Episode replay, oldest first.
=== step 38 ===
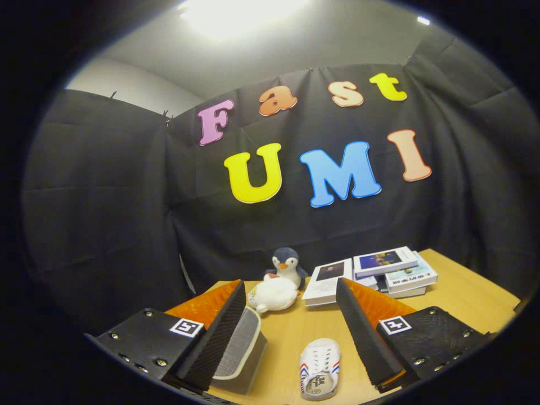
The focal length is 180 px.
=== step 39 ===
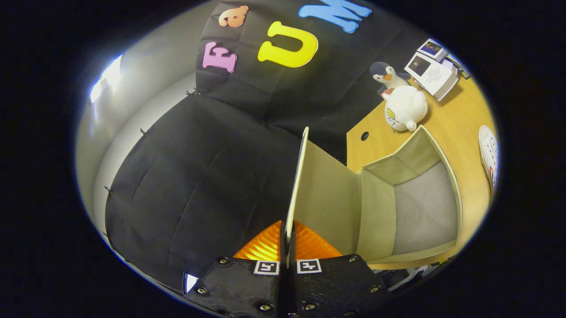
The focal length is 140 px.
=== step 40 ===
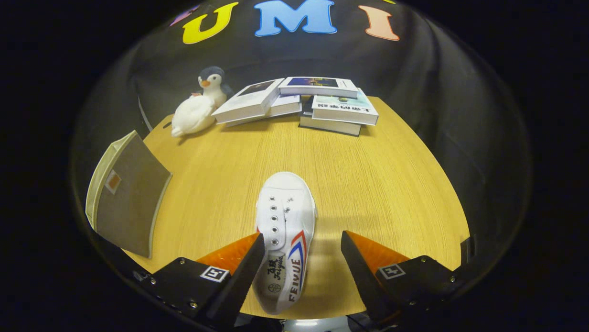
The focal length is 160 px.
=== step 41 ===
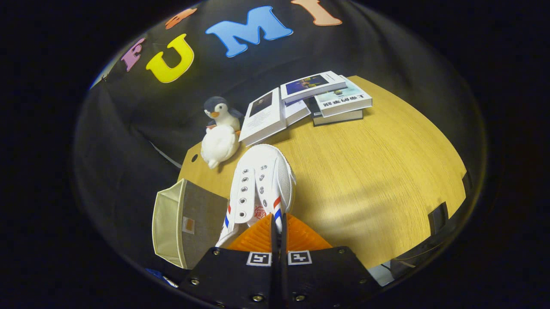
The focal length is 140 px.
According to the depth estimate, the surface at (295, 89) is 454 mm from the camera.
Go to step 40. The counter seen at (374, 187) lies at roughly 261 mm from the camera.
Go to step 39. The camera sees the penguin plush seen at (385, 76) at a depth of 330 mm.
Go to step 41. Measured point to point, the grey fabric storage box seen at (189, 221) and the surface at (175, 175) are 1050 mm apart.
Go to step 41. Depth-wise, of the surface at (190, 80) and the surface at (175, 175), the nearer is the surface at (190, 80).
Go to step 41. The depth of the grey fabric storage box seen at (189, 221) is 232 mm.
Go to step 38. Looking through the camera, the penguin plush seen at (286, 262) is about 675 mm away.
